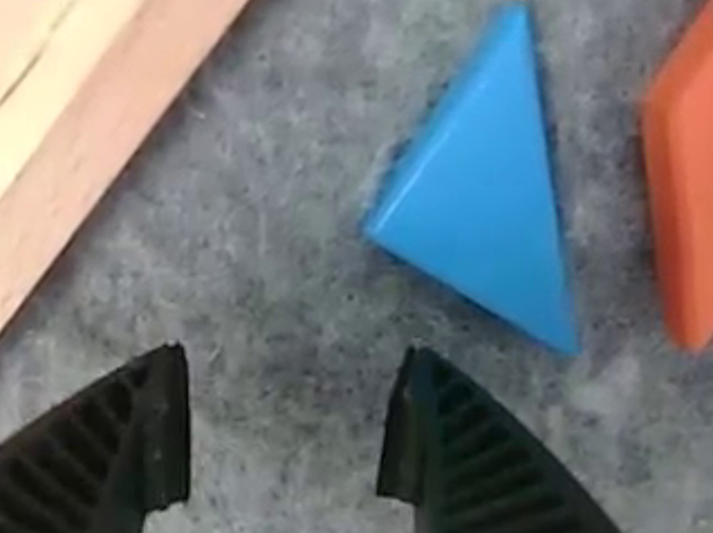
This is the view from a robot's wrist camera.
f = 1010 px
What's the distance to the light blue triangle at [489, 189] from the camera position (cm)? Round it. 13 centimetres
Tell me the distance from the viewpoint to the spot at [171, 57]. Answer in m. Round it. 0.12 metres
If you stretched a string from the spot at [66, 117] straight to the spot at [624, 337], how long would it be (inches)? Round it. 3 inches
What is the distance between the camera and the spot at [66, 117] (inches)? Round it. 5 inches
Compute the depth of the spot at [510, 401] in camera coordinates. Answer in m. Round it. 0.15 metres
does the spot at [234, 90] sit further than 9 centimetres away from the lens Yep
